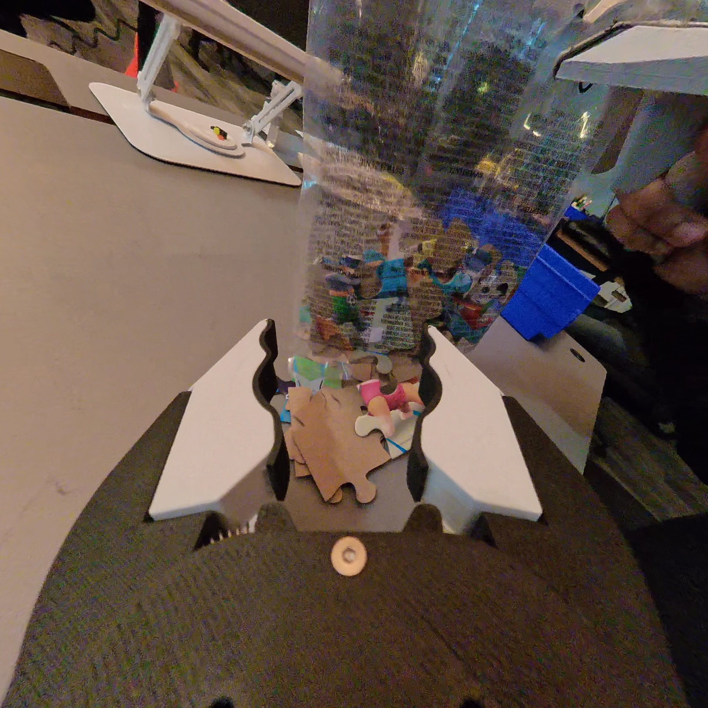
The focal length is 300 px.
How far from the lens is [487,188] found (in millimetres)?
145

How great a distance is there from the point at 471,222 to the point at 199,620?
17.5 cm

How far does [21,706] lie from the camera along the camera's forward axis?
0.128ft

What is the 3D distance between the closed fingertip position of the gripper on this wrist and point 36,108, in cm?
38.6

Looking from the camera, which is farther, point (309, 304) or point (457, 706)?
point (309, 304)

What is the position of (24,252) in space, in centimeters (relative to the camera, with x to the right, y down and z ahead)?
(-20.2, -6.2, 18.2)

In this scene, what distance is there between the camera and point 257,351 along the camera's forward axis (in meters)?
0.109

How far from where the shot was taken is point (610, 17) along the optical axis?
0.380ft

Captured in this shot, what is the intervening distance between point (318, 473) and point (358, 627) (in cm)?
14.1

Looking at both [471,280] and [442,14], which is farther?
[471,280]

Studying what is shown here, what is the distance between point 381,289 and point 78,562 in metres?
0.153

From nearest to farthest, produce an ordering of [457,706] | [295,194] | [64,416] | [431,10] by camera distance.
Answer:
[457,706] < [431,10] < [64,416] < [295,194]

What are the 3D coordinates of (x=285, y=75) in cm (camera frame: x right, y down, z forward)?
(-7.5, -30.6, 32.7)

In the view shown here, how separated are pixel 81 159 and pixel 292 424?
0.302 metres

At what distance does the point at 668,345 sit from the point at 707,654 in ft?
0.690

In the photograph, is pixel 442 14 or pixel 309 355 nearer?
pixel 442 14

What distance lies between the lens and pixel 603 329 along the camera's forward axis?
53.39 inches

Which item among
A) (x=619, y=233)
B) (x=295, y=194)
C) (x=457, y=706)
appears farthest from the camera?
(x=295, y=194)

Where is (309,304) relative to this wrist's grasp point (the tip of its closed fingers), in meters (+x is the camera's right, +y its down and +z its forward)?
(-0.025, -0.014, 0.017)

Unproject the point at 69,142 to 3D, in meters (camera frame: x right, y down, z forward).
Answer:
(-0.255, -0.189, 0.266)

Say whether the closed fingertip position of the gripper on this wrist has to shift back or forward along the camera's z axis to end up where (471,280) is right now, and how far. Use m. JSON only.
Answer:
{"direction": "forward", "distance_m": 0.021}

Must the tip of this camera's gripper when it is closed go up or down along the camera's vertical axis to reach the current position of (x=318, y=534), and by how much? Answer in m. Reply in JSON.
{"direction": "down", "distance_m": 0.047}

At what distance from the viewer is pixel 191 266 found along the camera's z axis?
241 millimetres

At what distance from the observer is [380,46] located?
111 millimetres

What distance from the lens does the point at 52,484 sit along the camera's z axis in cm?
12.3

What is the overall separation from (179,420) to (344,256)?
110 millimetres

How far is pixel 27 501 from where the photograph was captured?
11.7cm
